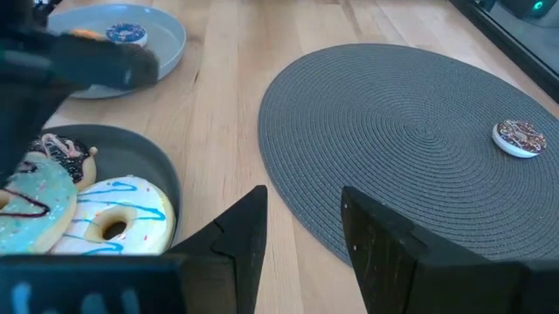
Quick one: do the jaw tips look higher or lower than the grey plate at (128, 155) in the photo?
lower
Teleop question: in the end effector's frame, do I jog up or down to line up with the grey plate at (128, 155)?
down
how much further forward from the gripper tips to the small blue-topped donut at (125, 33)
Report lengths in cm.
approx. 29.3 centimetres
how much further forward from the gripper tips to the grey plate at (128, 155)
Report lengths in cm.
approx. 14.7 centimetres
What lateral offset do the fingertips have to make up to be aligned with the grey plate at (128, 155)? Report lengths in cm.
left: 14.8 centimetres
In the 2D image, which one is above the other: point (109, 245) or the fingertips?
the fingertips
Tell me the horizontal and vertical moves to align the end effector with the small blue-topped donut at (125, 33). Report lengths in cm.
left: 20.5 centimetres, up: 7.6 centimetres
